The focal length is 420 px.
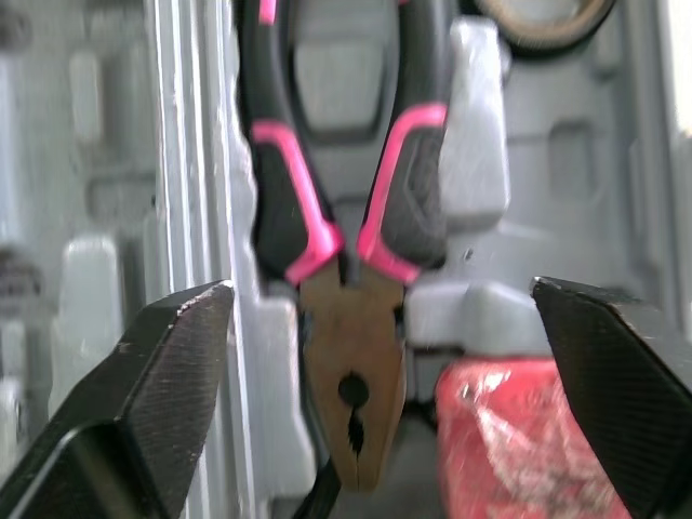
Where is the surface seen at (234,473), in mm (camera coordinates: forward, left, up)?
(110, 29, -55)

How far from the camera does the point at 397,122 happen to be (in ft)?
0.36

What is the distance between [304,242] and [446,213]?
3.9 cm

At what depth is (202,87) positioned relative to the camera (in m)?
0.11

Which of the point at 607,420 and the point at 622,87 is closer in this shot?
the point at 607,420

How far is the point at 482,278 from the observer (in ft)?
0.39

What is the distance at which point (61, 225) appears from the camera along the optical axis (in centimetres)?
12.2

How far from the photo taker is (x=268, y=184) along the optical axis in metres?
0.11

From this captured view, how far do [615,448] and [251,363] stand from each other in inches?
3.25

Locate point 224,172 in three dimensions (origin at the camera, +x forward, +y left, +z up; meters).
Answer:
(0.112, 0.032, 0.024)

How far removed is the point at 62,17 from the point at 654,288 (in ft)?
0.60

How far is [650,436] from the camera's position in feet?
0.21

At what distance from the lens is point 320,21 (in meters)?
0.12

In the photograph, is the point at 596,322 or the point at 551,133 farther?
the point at 551,133

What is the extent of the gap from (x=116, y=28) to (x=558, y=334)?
0.14m

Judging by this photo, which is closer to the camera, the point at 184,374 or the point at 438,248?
the point at 184,374

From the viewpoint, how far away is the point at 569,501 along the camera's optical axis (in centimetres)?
10.6

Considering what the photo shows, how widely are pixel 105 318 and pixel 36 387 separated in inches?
1.25

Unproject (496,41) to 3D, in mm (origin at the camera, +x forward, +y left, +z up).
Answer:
(116, -42, 61)

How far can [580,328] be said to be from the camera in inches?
3.17

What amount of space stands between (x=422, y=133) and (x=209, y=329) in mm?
70
